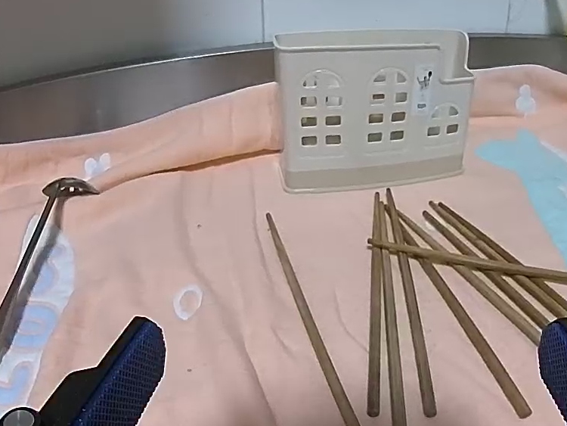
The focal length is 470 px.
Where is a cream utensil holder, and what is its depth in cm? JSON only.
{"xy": [373, 111], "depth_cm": 42.9}
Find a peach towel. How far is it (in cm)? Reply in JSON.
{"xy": [211, 232], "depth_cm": 39.8}
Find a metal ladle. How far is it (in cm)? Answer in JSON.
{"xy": [16, 287], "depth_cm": 30.8}
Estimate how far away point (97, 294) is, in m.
0.324
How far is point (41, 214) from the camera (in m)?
0.372
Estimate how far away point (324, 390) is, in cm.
27.0
